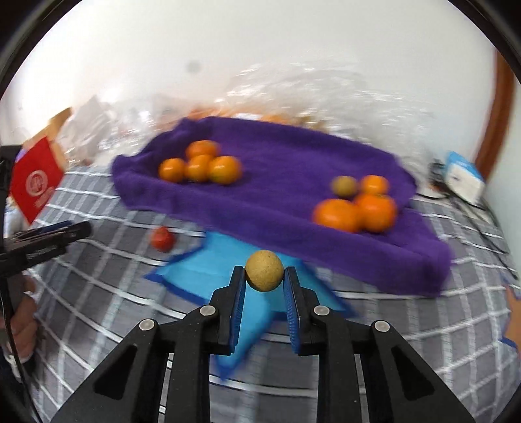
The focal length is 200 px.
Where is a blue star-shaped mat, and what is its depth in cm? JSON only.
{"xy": [215, 267], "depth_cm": 16.2}
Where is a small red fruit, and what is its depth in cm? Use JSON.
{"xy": [162, 238], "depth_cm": 15.9}
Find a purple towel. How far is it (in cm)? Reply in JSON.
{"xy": [287, 163], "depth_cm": 27.4}
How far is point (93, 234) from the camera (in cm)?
17.4
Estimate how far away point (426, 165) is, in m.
0.325
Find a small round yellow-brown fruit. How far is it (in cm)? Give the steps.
Pixel: (264, 270)
Edge pixels: (261, 249), (267, 291)
Apparent size = sqrt((267 - 261)**2 + (291 - 249)**2) = 42 px
Actual size ~ 2.5 cm
Depth = focal length * actual size / apparent size = 200 * 2.5 / 42 = 11.9 cm
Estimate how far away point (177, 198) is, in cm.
18.1
